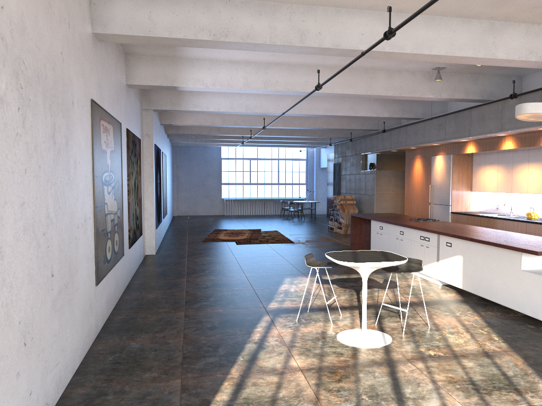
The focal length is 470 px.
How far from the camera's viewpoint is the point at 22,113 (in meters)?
3.07

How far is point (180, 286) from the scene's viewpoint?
7.91 metres

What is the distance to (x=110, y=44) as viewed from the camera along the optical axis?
660cm

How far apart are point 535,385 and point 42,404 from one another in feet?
13.2

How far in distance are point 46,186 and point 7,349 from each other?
4.29 feet

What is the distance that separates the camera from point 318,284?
8.10m

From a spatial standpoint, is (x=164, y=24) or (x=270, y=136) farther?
(x=270, y=136)

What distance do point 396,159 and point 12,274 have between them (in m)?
13.5

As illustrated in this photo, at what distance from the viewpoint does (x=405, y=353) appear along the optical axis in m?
4.86

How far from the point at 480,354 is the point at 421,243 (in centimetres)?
388

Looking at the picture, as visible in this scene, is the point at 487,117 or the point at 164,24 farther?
the point at 487,117

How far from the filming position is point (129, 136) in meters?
8.55

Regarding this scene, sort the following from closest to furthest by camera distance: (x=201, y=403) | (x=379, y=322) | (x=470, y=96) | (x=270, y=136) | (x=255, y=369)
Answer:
1. (x=201, y=403)
2. (x=255, y=369)
3. (x=379, y=322)
4. (x=470, y=96)
5. (x=270, y=136)

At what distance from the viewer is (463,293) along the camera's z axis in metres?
7.47

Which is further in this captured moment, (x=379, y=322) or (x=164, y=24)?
(x=379, y=322)

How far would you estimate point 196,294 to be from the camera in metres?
7.40

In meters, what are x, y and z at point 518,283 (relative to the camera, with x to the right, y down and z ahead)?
(2.94, 0.91, 6.05)

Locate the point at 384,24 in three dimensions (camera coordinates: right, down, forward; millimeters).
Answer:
(1197, -2434, 6040)

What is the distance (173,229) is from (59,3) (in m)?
13.6

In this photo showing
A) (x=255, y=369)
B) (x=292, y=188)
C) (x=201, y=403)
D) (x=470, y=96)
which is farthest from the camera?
(x=292, y=188)

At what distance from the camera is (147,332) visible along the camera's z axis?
553 cm

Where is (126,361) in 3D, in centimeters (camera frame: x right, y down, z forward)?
(-162, 147, 463)

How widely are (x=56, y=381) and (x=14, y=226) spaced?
1541 millimetres
